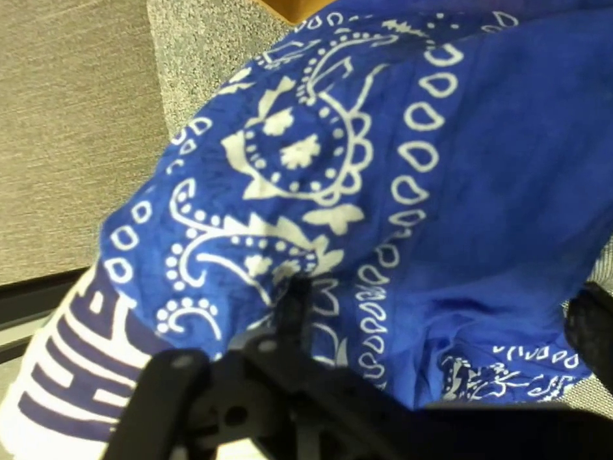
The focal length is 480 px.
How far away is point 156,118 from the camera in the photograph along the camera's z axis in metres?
1.200

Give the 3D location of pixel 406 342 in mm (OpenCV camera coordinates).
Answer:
(32, 36, 149)

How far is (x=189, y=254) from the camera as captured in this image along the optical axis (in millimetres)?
140

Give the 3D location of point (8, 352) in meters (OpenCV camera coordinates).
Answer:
(-0.438, 0.183, 0.753)

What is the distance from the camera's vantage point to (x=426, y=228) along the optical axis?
127 mm

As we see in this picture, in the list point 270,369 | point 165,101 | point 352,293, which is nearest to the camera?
point 270,369

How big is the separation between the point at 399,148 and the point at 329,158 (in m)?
0.019

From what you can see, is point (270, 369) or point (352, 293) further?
point (352, 293)

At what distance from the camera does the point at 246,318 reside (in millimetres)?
141

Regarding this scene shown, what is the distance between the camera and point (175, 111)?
1.180 metres

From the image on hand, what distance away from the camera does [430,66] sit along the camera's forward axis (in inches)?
4.64

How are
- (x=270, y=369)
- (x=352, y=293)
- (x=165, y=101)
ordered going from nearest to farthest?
(x=270, y=369)
(x=352, y=293)
(x=165, y=101)

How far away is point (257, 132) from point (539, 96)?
75mm

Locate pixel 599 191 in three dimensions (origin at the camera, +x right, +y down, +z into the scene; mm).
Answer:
(74, -10, 114)

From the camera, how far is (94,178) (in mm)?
1287

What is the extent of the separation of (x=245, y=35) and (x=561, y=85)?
3.480 ft

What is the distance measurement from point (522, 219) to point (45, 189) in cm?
144.2

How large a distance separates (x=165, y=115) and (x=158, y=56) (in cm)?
13.7

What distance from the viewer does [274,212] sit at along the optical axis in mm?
131

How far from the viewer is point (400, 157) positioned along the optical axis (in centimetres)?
12.1

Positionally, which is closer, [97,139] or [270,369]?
[270,369]

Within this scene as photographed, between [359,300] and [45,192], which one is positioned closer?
[359,300]

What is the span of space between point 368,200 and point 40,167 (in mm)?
1425
